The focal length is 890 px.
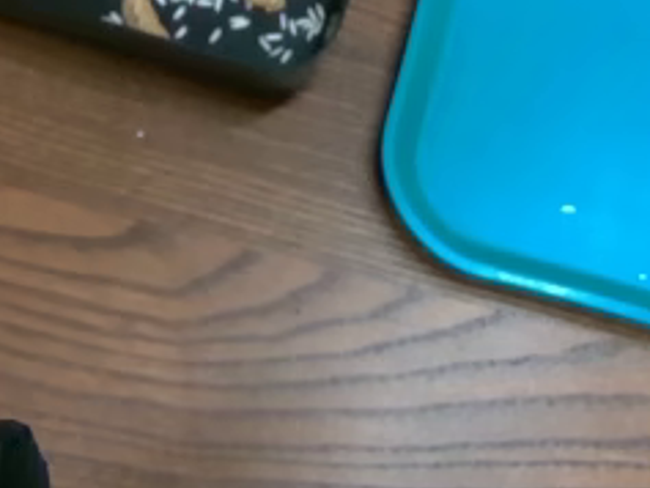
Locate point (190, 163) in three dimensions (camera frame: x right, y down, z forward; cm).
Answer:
(-4.8, -3.0, 33.7)

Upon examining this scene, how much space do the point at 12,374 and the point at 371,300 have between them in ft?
0.397

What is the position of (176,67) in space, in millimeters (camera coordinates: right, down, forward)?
(-53, -65, 333)

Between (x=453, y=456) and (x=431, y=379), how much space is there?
2.7cm

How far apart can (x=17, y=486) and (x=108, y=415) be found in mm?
224

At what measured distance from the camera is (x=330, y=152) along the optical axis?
0.340 m

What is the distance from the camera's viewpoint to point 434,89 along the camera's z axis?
0.343 meters

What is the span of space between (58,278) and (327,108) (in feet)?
0.367

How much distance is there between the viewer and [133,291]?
326 mm

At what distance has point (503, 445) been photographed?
0.319 m

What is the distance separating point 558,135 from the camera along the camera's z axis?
34.2cm

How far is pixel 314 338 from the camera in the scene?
32.5 centimetres

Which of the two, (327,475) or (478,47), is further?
(478,47)

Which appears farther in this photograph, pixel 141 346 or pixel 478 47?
pixel 478 47

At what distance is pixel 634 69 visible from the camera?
35.0 cm

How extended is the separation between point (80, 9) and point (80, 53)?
0.017 metres

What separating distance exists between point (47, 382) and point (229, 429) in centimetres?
6.1

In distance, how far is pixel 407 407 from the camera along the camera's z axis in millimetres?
321

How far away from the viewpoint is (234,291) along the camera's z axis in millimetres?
327

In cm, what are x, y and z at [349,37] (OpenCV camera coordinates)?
(1.0, -8.2, 35.1)
